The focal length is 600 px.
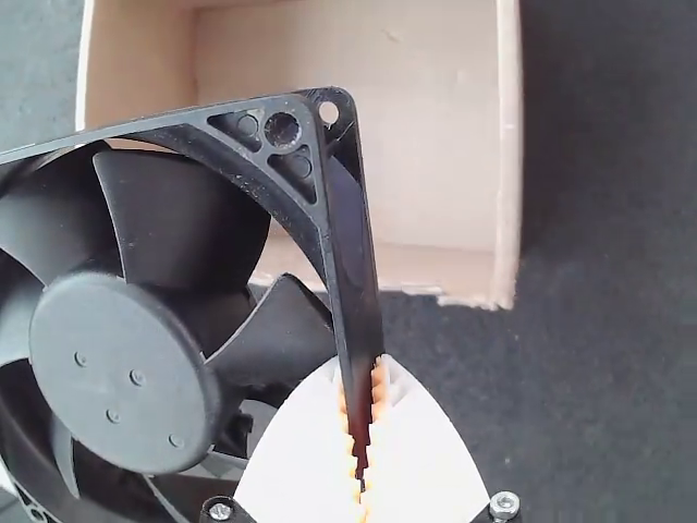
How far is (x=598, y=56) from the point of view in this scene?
238 millimetres

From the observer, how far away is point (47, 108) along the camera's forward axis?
1.099ft

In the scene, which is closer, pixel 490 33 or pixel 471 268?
pixel 471 268

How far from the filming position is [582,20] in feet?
0.777

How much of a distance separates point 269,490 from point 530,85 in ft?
0.708

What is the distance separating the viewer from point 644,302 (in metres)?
0.252

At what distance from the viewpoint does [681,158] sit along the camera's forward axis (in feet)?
0.769

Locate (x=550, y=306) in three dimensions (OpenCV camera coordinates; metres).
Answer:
(0.090, 0.015, 0.266)

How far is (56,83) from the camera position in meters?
0.330

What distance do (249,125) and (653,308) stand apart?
213 mm

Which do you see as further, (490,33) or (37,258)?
(490,33)

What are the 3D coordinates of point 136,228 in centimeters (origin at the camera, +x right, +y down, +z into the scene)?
(-5.4, -1.1, 13.9)

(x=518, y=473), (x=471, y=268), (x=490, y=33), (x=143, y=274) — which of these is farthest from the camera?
(x=518, y=473)

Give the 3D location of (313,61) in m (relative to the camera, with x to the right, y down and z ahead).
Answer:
(-0.021, -0.104, 0.277)

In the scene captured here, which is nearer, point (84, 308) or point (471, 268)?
point (84, 308)

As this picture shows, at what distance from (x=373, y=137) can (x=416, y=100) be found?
0.089 ft

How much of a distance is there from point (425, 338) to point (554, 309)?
0.064 metres

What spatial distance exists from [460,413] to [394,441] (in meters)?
0.177

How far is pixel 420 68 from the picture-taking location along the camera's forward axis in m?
0.262

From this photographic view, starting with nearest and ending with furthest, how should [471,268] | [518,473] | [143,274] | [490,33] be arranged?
1. [143,274]
2. [471,268]
3. [490,33]
4. [518,473]

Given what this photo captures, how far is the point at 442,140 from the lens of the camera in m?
0.266

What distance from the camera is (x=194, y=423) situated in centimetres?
14.8

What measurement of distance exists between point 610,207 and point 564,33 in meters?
0.084
